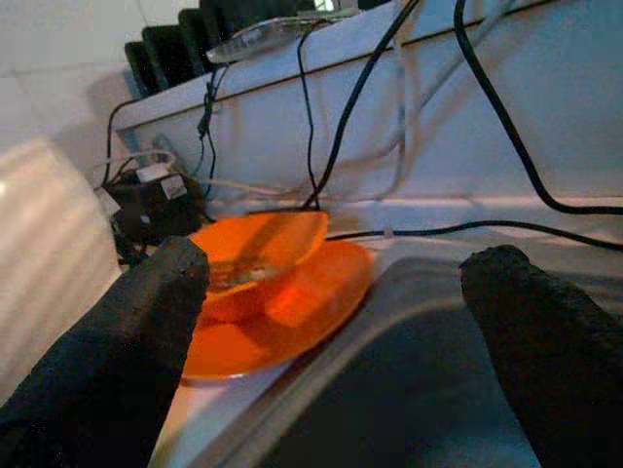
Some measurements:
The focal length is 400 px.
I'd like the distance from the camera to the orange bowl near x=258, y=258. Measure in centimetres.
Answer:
Close to 44.1 cm.
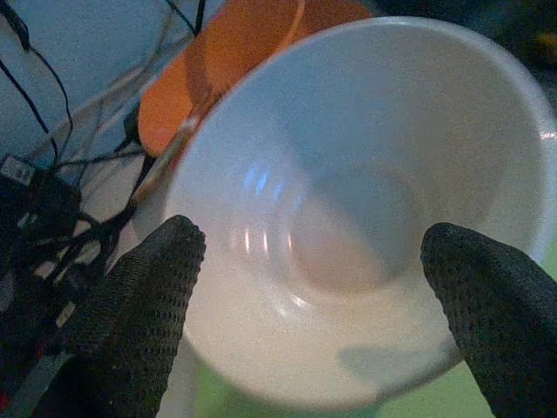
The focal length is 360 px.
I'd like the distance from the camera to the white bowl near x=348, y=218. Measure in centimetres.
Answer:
Close to 17.0 cm.
